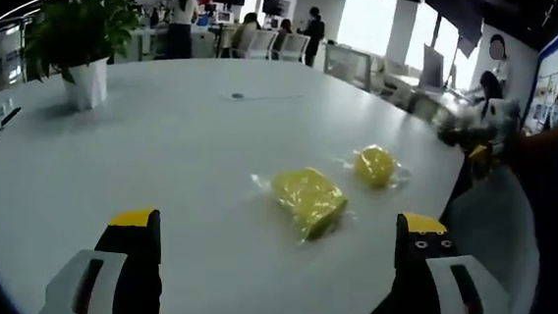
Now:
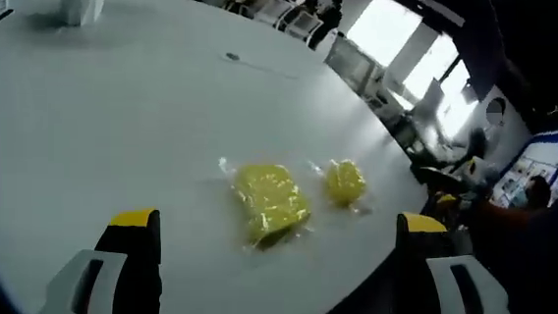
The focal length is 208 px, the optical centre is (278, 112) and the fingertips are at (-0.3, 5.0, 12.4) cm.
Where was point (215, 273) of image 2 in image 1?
[273, 272]
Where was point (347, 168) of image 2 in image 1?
[374, 154]
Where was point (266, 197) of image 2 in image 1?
[304, 196]
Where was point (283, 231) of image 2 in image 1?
[326, 220]
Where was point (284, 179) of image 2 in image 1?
[317, 178]
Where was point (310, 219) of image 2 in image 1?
[349, 204]
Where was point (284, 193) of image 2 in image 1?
[321, 190]
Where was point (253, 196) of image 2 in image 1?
[292, 199]
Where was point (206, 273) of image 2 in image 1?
[264, 273]
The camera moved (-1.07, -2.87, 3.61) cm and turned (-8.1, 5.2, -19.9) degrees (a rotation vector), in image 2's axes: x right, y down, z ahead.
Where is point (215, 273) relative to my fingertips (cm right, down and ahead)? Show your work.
Same point in image 1: (273, 272)
Lens distortion: too large to triangulate
Depth ≈ 15.5 cm
Right of the camera ≈ -6.3 cm
Down from the camera ≈ 16.1 cm
Offset = (right, down, depth) - fingertips = (-6.3, 16.1, 15.5) - (-0.3, 5.0, 12.4) = (-6.0, 11.1, 3.1) cm
Between the fingers? no
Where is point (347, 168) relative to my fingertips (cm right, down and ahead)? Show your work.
Same point in image 1: (374, 154)
Lens distortion: too large to triangulate
Depth ≈ 34.6 cm
Right of the camera ≈ 12.2 cm
Down from the camera ≈ 9.8 cm
Offset = (right, down, depth) - fingertips = (12.2, 9.8, 34.6) - (-0.3, 5.0, 12.4) = (12.5, 4.8, 22.2) cm
Between the fingers? no
